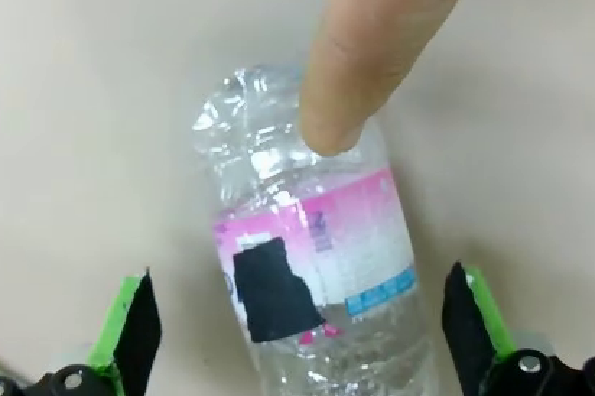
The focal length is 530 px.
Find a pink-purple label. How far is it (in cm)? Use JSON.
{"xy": [342, 234], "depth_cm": 12.5}
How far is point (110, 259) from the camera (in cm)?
19.9
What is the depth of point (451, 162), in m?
0.168
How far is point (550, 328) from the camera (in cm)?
15.6
